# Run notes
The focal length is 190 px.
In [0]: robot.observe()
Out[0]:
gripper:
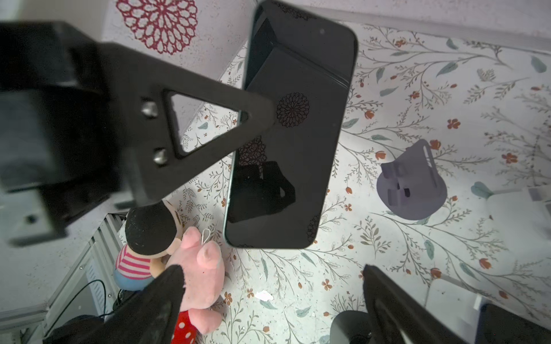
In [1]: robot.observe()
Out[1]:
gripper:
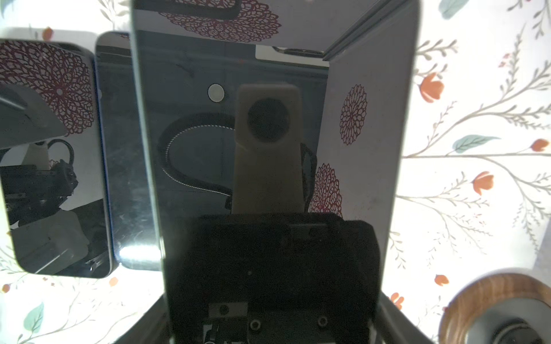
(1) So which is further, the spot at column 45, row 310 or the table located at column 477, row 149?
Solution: Between the spot at column 45, row 310 and the table located at column 477, row 149, the one lying at greater depth is the spot at column 45, row 310.
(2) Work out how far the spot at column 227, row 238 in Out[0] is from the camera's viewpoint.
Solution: Along the camera's viewing axis, the spot at column 227, row 238 in Out[0] is 5.0 inches out.
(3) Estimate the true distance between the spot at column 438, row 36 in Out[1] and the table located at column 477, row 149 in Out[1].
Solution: Taking depth into account, the spot at column 438, row 36 in Out[1] and the table located at column 477, row 149 in Out[1] are 3.0 inches apart.
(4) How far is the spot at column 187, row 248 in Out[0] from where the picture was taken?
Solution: Looking through the camera, the spot at column 187, row 248 in Out[0] is about 12.7 inches away.
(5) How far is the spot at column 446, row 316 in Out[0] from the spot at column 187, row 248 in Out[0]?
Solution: A straight line from the spot at column 446, row 316 in Out[0] to the spot at column 187, row 248 in Out[0] would be 14.4 inches long.
